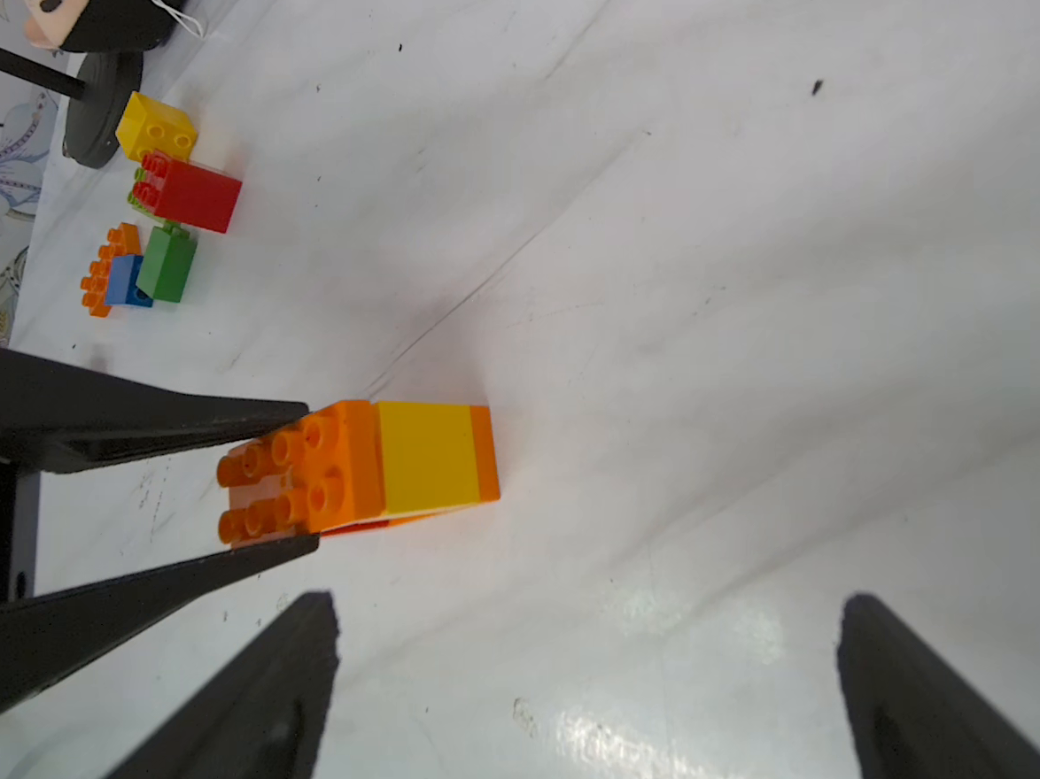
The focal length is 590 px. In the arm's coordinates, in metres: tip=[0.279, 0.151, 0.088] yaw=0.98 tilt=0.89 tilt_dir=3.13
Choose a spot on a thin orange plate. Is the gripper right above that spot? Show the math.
Thin orange plate: pixel (484, 450)
Going straight down, the gripper lands at: (753, 571)
Error right in the picture ≈ -0.092 m
Error up in the picture ≈ 0.029 m
Picture right, in the arm's axes = (cos(yaw), sin(yaw)) = (cos(0.98), sin(0.98)) = (0.557, 0.830)
Picture up, in the arm's axes = (-sin(yaw), cos(yaw)) = (-0.830, 0.557)
Move = error right * picture right + error up * picture up = -0.092 * (0.557, 0.830) + 0.029 * (-0.830, 0.557) = (-0.075, -0.060) m
Goal = tip + move = (0.279, 0.151) + (-0.075, -0.060) = (0.204, 0.091) m
Length of the move = sqrt((-0.075)^2 + (-0.060)^2) = 0.096 m
Lined up (within 0.02 m)? 0.096 >= 0.02, so no
